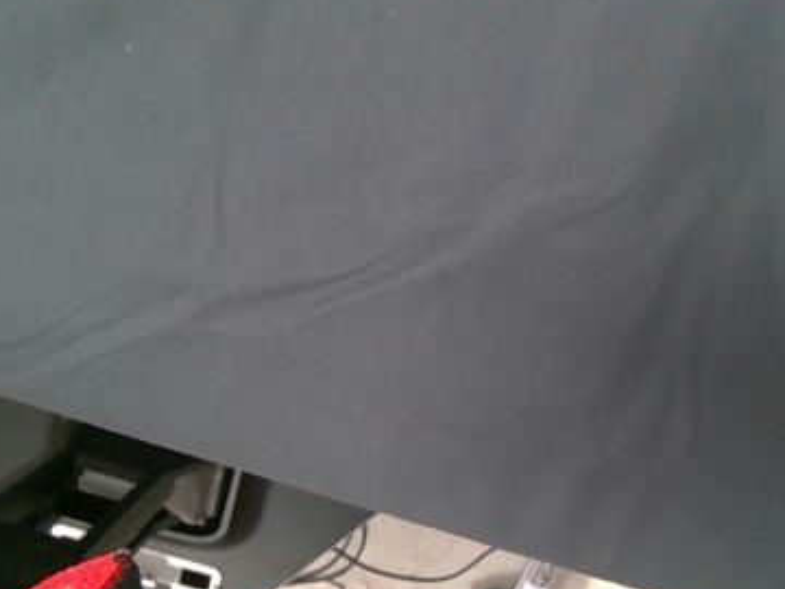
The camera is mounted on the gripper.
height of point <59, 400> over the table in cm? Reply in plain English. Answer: Its height is 0.0 cm.
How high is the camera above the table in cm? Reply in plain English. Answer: It's 25.4 cm up.
